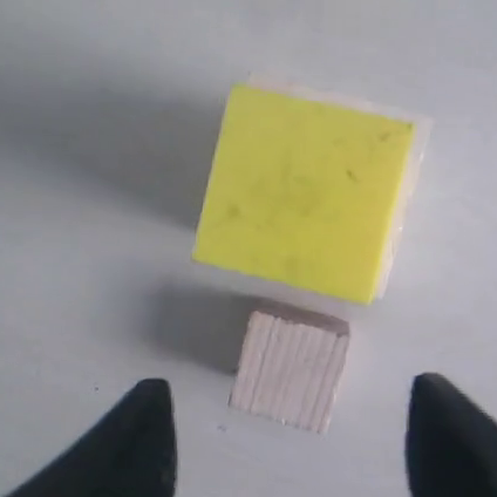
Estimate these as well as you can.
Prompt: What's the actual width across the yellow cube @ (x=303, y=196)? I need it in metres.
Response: 0.060 m

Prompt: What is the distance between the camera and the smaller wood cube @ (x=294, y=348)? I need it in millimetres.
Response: 273 mm

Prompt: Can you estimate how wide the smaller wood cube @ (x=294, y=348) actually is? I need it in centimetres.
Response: 4.8 cm

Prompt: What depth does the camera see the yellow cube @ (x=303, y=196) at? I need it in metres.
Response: 0.184 m

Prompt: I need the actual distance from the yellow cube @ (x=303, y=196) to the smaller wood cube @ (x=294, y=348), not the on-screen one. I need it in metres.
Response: 0.109 m

